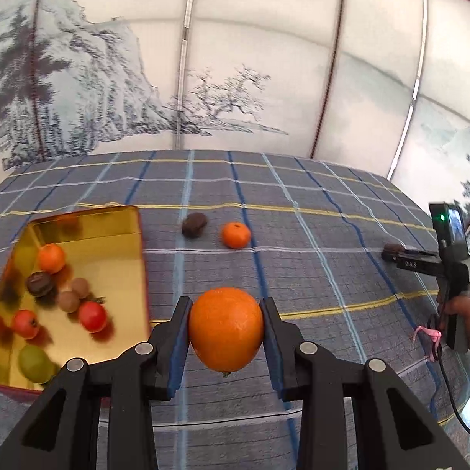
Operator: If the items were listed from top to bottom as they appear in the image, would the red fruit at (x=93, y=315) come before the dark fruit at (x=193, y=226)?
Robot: no
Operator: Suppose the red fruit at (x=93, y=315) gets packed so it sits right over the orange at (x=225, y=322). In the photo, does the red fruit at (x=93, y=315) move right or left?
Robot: right
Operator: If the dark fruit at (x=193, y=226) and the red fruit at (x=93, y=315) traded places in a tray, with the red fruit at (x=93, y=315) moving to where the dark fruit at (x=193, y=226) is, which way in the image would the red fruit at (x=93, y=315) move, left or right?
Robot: right
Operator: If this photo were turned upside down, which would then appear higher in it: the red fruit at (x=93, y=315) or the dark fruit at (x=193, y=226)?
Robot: the red fruit
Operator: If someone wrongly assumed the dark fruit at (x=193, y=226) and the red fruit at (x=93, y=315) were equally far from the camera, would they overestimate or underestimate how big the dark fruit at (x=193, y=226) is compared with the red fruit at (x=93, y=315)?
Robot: underestimate
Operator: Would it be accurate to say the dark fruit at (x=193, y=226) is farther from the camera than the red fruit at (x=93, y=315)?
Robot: yes
